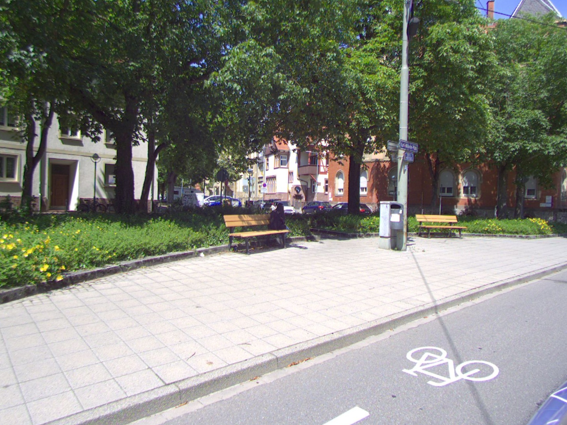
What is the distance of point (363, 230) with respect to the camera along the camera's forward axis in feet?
47.1

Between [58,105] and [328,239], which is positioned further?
[328,239]

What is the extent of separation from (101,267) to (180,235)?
250cm

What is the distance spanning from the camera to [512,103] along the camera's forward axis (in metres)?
20.0

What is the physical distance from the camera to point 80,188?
2537 cm

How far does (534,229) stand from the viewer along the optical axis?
17.8 m

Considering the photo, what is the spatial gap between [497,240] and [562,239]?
407cm

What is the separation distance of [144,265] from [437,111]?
14.4 m

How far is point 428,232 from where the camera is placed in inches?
619

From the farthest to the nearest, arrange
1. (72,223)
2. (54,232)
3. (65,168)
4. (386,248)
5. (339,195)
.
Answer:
(339,195)
(65,168)
(386,248)
(72,223)
(54,232)

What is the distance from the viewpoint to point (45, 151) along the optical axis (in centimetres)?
2360

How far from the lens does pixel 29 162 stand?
19.6 meters

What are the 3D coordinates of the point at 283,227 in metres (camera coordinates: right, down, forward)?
(-0.02, 0.37, 9.96)

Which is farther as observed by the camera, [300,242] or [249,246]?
[300,242]

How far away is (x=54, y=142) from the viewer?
78.7 ft

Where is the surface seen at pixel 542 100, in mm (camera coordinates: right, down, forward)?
(12982, -5467, 20409)

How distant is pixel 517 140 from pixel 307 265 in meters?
16.3

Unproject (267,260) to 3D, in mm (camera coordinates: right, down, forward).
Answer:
(-335, 953, 7961)

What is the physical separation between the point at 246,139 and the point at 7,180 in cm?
1671

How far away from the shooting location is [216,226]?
32.6 ft

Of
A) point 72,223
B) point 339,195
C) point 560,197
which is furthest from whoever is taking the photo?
point 339,195

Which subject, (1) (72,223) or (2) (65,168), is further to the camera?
(2) (65,168)

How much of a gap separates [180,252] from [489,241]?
11.9 m
